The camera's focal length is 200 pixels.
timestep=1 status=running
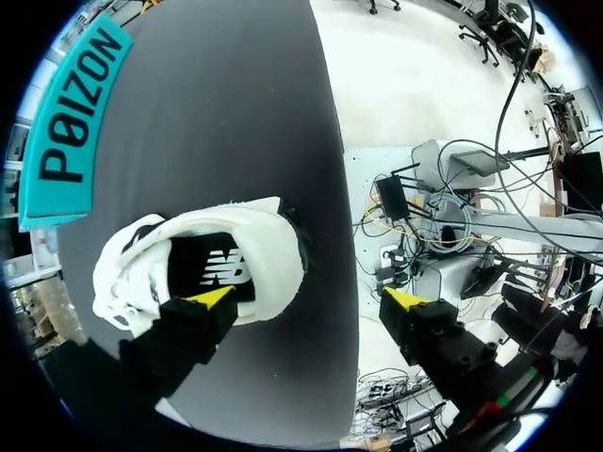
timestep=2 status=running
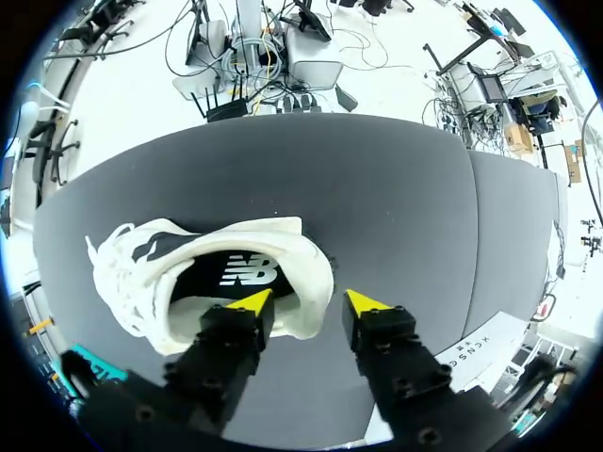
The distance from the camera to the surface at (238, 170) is 0.20 m.
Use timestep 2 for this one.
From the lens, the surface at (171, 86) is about 0.86 m away.
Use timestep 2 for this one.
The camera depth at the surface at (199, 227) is 0.20 m.
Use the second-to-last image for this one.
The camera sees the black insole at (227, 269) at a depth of 0.15 m.
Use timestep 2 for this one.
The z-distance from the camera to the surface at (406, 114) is 1.02 m.
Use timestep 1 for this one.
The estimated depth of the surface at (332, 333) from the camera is 0.21 m.
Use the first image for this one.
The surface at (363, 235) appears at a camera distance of 0.87 m.
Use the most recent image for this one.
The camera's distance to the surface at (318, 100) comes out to 0.81 m.
